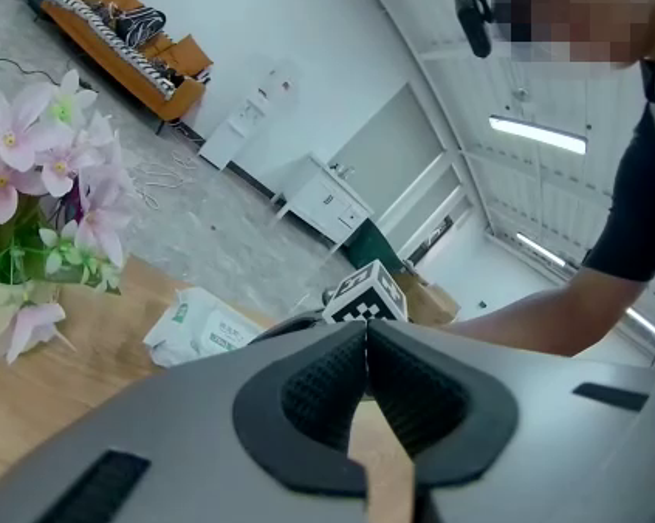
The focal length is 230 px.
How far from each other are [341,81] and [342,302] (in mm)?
2984

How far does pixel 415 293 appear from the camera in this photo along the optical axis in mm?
3685

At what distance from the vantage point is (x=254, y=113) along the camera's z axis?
1.984 m

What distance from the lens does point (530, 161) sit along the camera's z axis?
234.5 centimetres

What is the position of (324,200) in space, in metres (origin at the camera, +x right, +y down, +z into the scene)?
(-0.047, -0.712, 2.664)

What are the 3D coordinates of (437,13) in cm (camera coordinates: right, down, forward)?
(111.5, -266.4, 142.5)

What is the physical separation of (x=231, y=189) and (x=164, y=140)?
0.754 meters

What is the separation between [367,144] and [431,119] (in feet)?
3.992

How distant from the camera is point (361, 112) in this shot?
2.583 meters

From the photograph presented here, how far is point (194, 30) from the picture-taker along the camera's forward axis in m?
1.491

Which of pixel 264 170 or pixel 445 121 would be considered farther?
pixel 445 121

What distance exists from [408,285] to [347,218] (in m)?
1.842

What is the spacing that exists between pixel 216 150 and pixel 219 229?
1142 millimetres

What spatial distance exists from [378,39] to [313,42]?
87.6 centimetres

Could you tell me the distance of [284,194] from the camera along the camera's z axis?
2738 millimetres

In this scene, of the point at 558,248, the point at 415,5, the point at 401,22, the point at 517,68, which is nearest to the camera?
the point at 517,68

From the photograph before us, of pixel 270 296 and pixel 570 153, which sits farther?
pixel 570 153

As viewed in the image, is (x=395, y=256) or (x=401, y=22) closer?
(x=401, y=22)

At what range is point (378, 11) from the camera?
5.776ft

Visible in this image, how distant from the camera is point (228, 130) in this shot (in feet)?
6.584

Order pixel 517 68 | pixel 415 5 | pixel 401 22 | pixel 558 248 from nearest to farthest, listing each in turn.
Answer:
pixel 517 68
pixel 415 5
pixel 401 22
pixel 558 248

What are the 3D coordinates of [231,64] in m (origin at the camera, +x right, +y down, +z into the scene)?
(-1.099, -1.968, 1.831)

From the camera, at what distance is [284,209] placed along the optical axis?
2589mm
